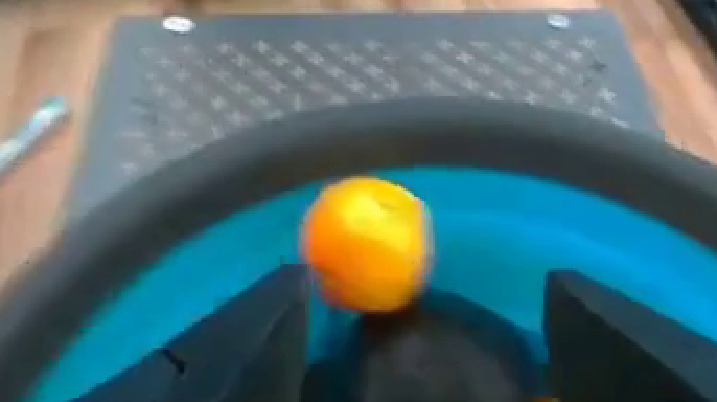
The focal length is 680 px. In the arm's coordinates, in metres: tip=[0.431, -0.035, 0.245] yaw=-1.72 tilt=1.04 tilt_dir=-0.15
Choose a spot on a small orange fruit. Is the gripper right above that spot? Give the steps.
Small orange fruit: pixel (364, 266)
Where the gripper would land: (424, 387)
Error right in the picture ≈ -0.012 m
Error up in the picture ≈ 0.019 m
Picture right, in the arm's axes = (cos(yaw), sin(yaw)) = (cos(-1.72), sin(-1.72)) = (-0.149, -0.989)
Picture up, in the arm's axes = (-sin(yaw), cos(yaw)) = (0.989, -0.149)
Move = error right * picture right + error up * picture up = -0.012 * (-0.149, -0.989) + 0.019 * (0.989, -0.149) = (0.021, 0.009) m
Target = tip + move = (0.431, -0.035) + (0.021, 0.009) = (0.452, -0.026) m
Length of the move = sqrt(0.021^2 + 0.009^2) = 0.023 m
Lined up (within 0.02 m)? 0.023 >= 0.02, so no
